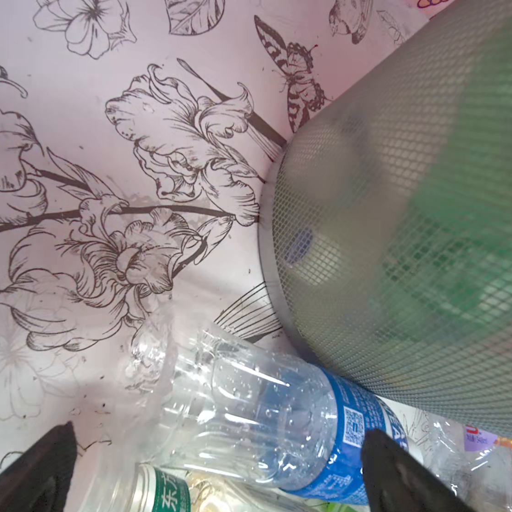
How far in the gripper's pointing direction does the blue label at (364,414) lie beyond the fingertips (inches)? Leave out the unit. 2.1
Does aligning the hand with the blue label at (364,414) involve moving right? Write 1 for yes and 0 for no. 1
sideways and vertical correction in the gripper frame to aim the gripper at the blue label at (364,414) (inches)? right: 3.1 and down: 2.0
